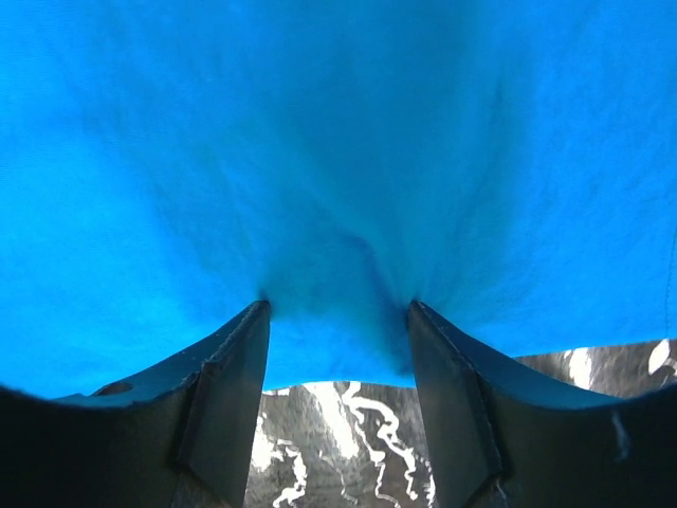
[request] Depth of the spot at (619, 134) from the viewer in mm? Answer in JSON.
[reply] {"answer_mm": 117}
[request] is the spot at (335, 191) closer than 70 mm to the camera
Answer in JSON.
[reply] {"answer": false}
[request] Estimate the distance between the camera and the spot at (60, 275). (in mm) Answer in JSON.
[reply] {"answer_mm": 147}
[request] depth from camera for the spot at (498, 205)
(in mm) Answer in JSON.
[reply] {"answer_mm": 130}
[request] From this vantage point, how far off is the spot at (248, 132) in mm? Answer in JSON.
[reply] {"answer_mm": 122}
[request] Can you tell how far the spot at (509, 222) is from the camera in mm? Answer in JSON.
[reply] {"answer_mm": 132}
[request] Depth estimate for the spot at (16, 122), please. (in mm) Answer in JSON.
[reply] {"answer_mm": 121}
